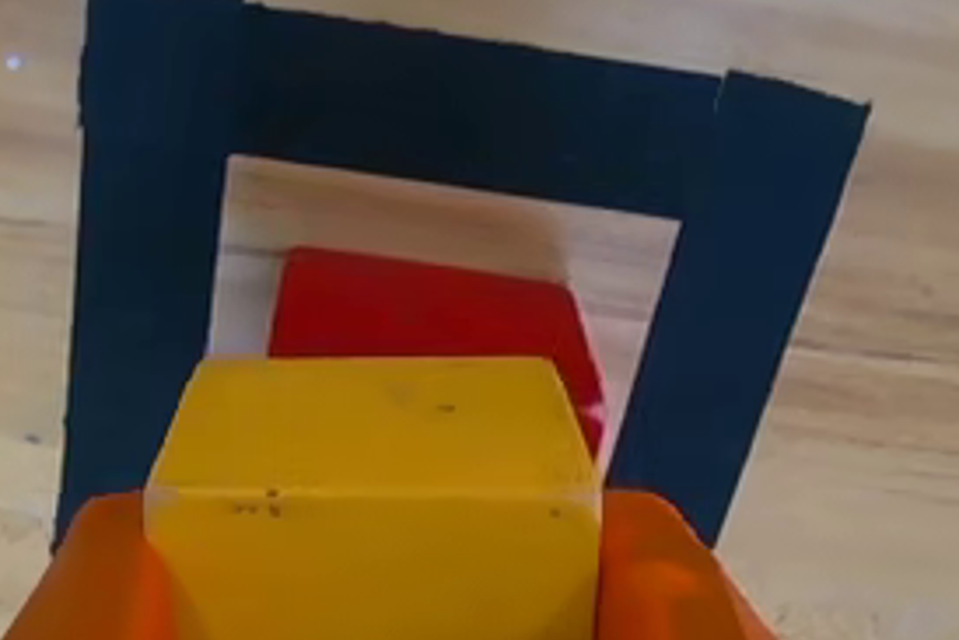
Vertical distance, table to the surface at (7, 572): 0.0 cm
